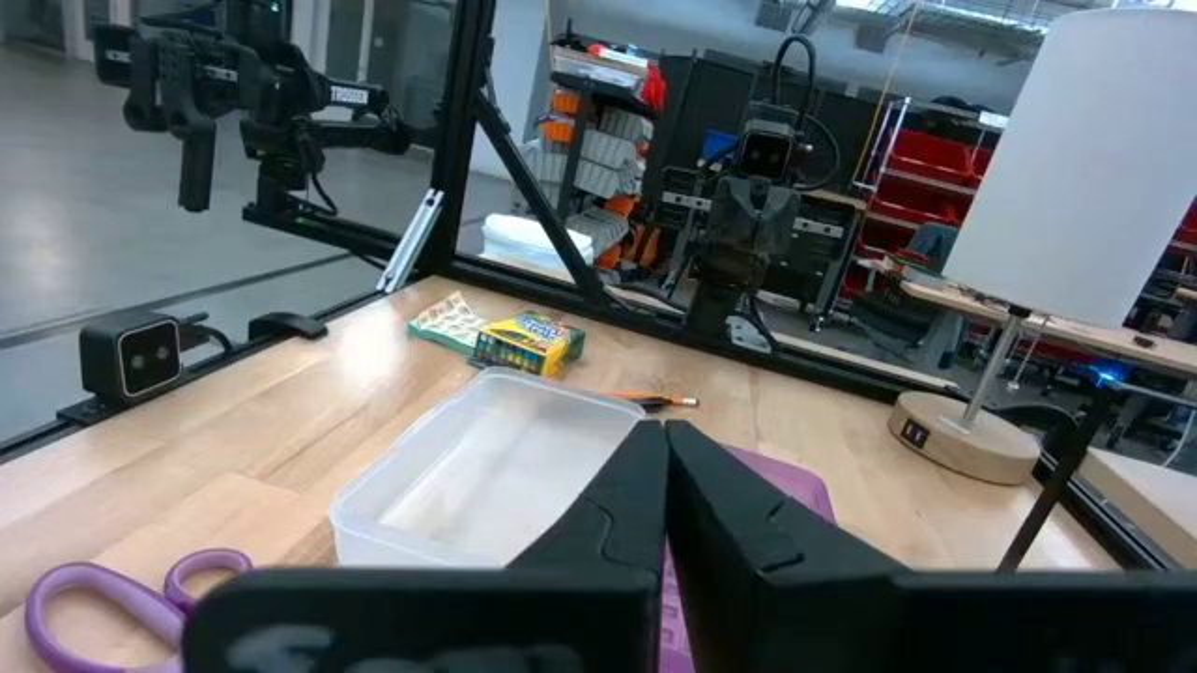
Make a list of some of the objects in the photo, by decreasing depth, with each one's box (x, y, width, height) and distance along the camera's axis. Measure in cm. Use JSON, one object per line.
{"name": "red storage bin", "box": [868, 181, 91, 43], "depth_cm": 367.0}
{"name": "red storage bin", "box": [888, 129, 85, 56], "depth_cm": 350.2}
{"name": "yellow crayon box", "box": [473, 312, 112, 64], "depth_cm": 57.6}
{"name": "white lamp", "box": [890, 9, 307, 475], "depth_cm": 49.5}
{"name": "clear plastic container", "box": [329, 368, 316, 198], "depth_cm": 41.1}
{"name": "black square camera", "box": [79, 312, 104, 94], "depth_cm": 36.9}
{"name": "purple scissors", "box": [24, 548, 228, 125], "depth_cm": 25.1}

